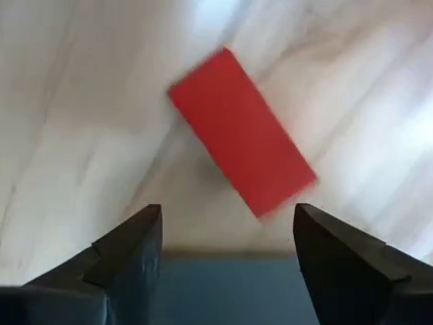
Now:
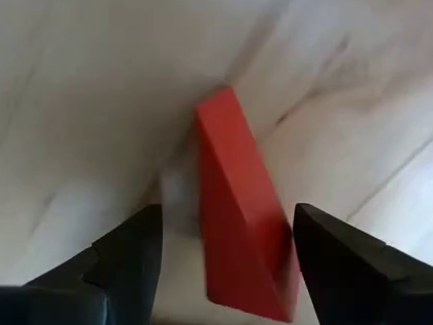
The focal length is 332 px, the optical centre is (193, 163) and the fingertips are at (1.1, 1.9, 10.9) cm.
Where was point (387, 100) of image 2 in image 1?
[347, 51]
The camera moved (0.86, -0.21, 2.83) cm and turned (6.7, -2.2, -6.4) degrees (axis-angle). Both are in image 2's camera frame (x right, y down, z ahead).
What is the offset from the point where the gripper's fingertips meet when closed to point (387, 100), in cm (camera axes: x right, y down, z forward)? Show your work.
Match in image 1: (347, 51)
Lens distortion: small
Without the rotation = (347, 51) rotated by (-6.7, 2.2, 6.4) degrees = (367, 109)
Disparity in x = 367 - 387 = -20 px
Pixels from centre = 367 - 193 = 174 px
Depth = (focal length * move right - pixels from centre * move ahead) / disparity = (332 * 0.86 - 174 * 2.83) / (-20) = (285.52 - 492.42) / (-20) = -206.9 / (-20) = 10.3 cm
Right of the camera = (x - centre x) * depth / focal length = (387 - 193) * 10.3 / 332 = 6.0 cm
Down from the camera = (y - centre y) * depth / focal length = (100 - 163) * 10.3 / 332 = -2.0 cm
Offset = (right, down, depth) - fingertips = (6.0, -2.0, 10.3) - (1.1, 1.9, 10.9) = (4.9, -3.9, -0.6) cm
Between the fingers? no
